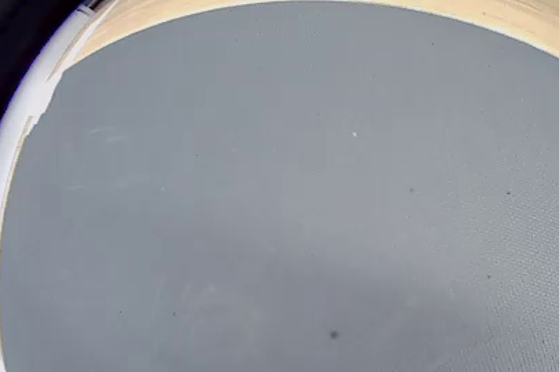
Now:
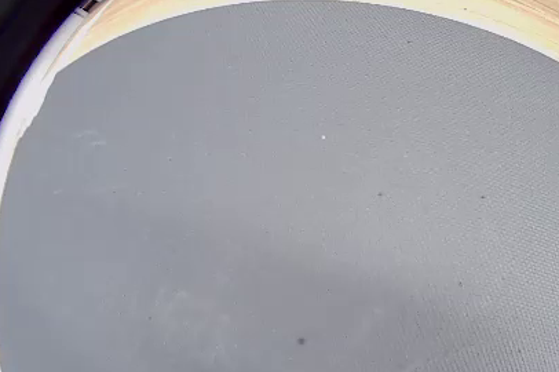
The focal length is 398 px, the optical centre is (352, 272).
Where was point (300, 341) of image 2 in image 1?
[333, 334]
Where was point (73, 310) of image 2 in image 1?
[88, 309]
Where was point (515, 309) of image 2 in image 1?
[539, 301]
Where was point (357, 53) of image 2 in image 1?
[382, 53]
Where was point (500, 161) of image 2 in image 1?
[522, 160]
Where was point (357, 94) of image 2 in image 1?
[384, 93]
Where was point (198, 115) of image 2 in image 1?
[224, 111]
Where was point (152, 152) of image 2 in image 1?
[175, 147]
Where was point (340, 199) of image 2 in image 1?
[372, 194]
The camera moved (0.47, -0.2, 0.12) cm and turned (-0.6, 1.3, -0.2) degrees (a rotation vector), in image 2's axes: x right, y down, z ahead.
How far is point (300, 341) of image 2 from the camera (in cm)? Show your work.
Match in image 1: (333, 334)
Lens distortion: small
Corrected for the turn = (333, 334) rotated by (0.6, -1.3, 0.2) degrees = (324, 330)
Shift in x = 324 - 300 = 24 px
Pixels from centre = 324 - 352 = -28 px
Depth = (focal length * move right - pixels from centre * move ahead) / shift = (398 * 0.47 - (-28) * 0.12) / 24 = (187.06 - (-3.36)) / 24 = 190.42 / 24 = 7.9 cm
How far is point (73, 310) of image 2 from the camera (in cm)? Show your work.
Match in image 1: (88, 309)
Lens distortion: too large to triangulate
Depth by eye ~ 9.0 cm
